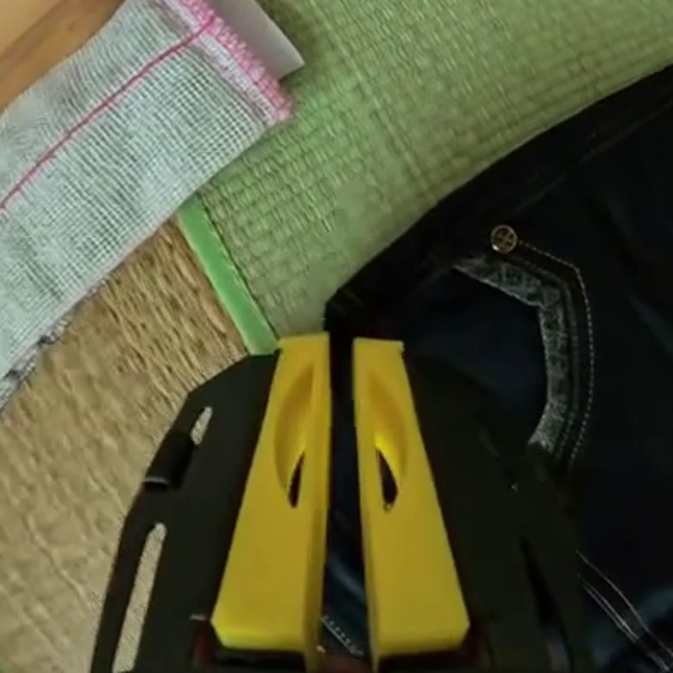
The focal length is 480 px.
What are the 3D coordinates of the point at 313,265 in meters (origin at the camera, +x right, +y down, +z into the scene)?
(-0.015, -0.046, 0.312)

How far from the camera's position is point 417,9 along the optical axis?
12.02 inches

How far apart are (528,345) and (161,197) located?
248mm

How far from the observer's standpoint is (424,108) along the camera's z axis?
30.8 cm

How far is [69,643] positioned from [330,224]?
0.403m

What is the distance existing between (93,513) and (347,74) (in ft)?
1.198

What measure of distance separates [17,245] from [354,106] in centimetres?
24.3

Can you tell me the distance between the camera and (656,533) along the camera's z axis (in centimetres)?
28.6

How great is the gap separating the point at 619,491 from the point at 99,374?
374 mm

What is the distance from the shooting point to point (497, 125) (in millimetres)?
309

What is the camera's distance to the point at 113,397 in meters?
0.318

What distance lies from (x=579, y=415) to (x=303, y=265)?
20.8 cm

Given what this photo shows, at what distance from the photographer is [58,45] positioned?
260 millimetres

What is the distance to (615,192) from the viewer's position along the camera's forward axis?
0.942 ft

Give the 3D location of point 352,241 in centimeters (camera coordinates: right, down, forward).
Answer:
(1.0, -6.2, 31.2)

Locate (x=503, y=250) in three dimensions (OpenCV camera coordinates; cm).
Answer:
(10.5, -5.5, 29.3)

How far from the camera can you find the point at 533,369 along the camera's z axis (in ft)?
0.958

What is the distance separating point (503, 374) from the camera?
291mm
